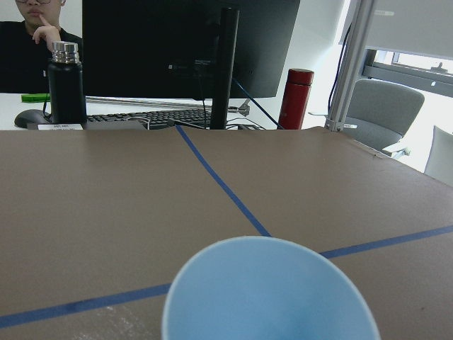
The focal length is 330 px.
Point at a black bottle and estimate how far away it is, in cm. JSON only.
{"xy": [68, 103], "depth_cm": 66.8}
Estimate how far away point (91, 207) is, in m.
0.353
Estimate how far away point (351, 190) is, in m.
0.493
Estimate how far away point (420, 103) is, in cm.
164.5
